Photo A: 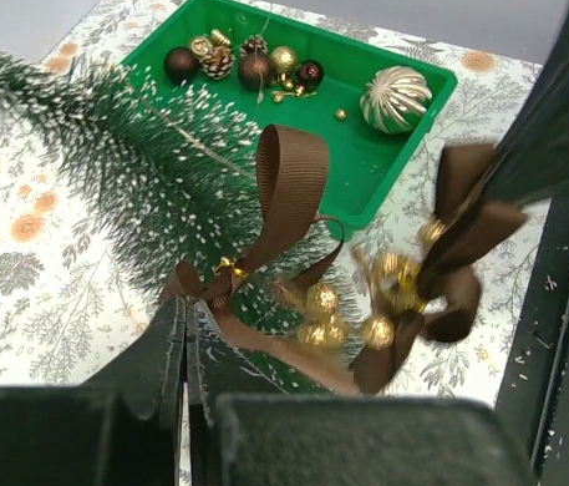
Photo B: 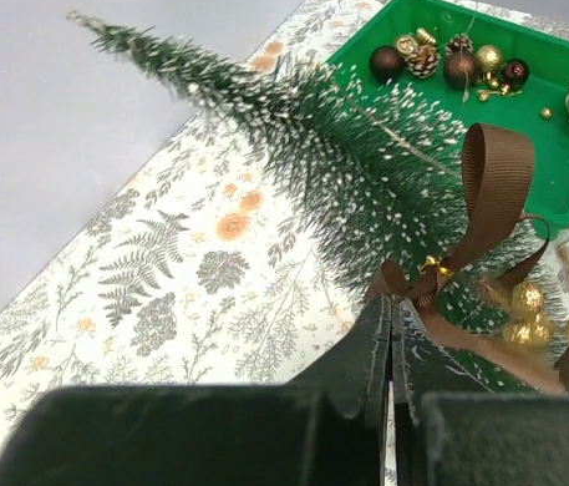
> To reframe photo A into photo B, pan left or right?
Left.
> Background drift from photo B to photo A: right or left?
Left.
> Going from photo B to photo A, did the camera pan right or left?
Right.
